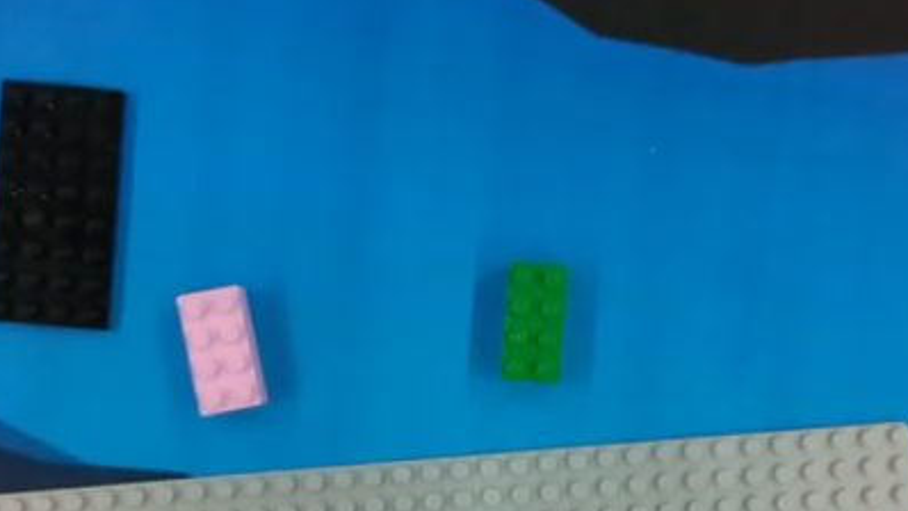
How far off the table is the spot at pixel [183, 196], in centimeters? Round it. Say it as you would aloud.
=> Zero centimetres.
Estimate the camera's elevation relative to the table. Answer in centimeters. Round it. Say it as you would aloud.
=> Twenty-eight centimetres.
